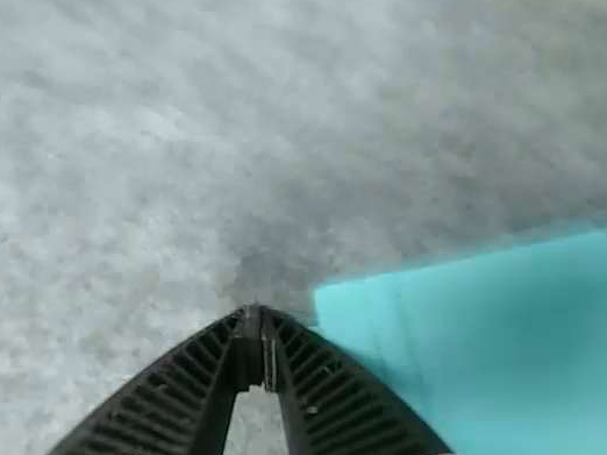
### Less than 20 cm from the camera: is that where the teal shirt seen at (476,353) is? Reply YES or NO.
YES.

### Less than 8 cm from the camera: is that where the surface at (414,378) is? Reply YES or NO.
NO.

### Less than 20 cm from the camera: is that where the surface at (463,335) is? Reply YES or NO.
YES.

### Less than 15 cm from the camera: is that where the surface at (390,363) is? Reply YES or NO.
YES.

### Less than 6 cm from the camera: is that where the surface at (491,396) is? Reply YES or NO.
NO.

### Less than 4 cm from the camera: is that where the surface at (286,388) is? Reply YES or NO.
NO.

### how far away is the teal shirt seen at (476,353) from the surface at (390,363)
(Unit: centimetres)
1.8

